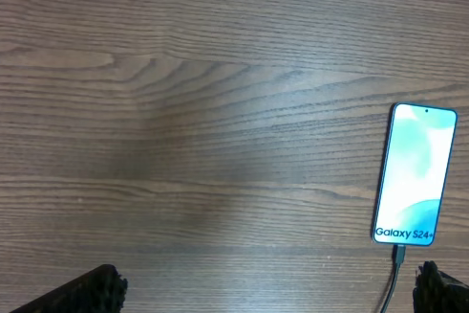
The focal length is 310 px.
[INFO] claw tip to the phone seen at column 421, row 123 distance: 0.303 metres
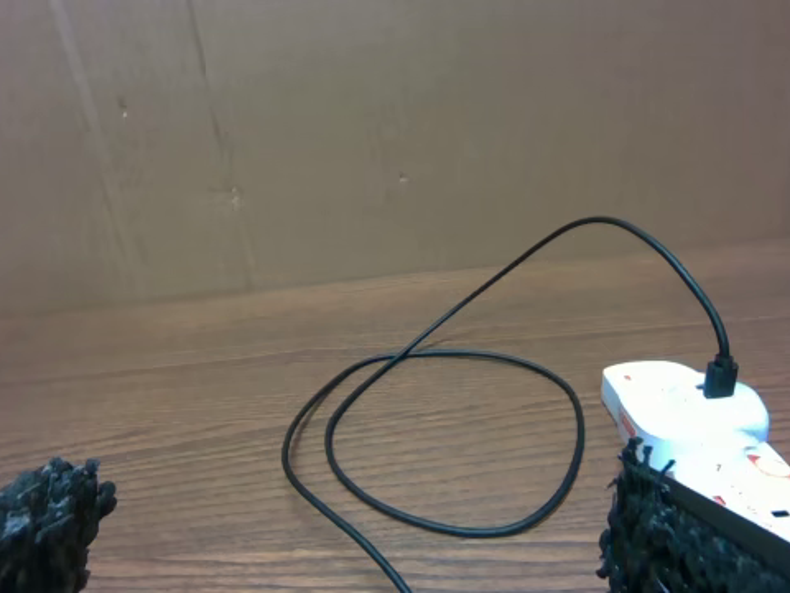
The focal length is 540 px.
[INFO] claw tip to the black plug distance: 0.268 metres
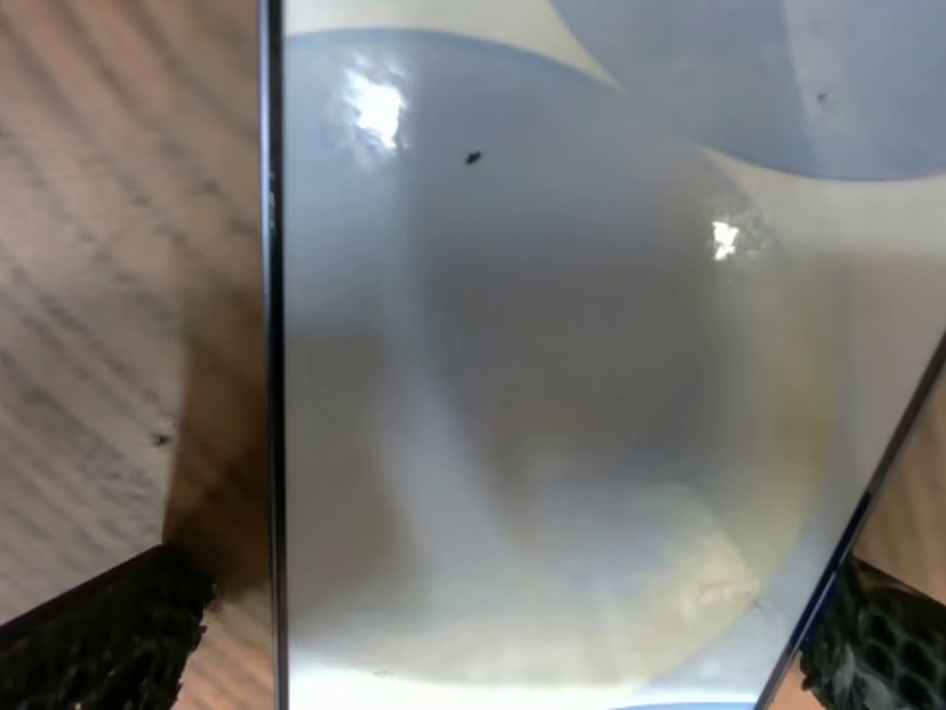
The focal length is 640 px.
[INFO] claw tip to the phone distance: 0.057 metres
